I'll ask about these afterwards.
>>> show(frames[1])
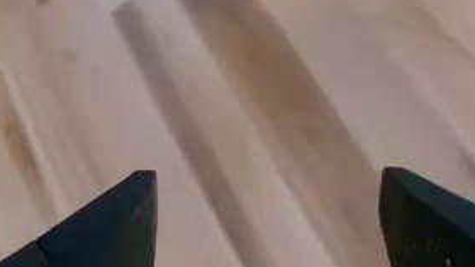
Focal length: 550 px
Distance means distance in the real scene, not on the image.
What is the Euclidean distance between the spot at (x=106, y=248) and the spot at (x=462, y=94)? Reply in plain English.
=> About 261 mm.
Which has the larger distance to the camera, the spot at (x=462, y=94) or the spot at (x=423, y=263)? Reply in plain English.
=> My answer is the spot at (x=462, y=94).
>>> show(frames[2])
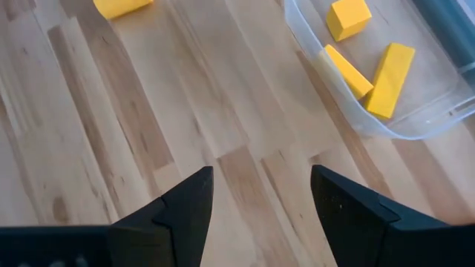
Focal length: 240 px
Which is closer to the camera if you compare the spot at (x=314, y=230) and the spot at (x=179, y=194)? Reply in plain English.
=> The spot at (x=179, y=194) is closer.
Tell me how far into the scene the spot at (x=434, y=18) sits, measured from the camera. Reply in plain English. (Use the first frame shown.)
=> The camera is 307 mm from the spot at (x=434, y=18).
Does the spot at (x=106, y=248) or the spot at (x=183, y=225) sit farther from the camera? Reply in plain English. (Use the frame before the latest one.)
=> Farther: the spot at (x=183, y=225)
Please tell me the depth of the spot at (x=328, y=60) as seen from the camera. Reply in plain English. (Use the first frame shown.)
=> Estimated at 318 mm.
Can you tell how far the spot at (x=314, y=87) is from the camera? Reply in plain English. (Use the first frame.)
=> The camera is 316 mm from the spot at (x=314, y=87).
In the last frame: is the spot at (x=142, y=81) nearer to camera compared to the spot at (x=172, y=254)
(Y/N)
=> N
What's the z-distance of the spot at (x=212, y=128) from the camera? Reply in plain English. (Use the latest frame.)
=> Approximately 279 mm.
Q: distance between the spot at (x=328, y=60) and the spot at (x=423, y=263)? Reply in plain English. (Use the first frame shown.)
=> They're about 238 mm apart.
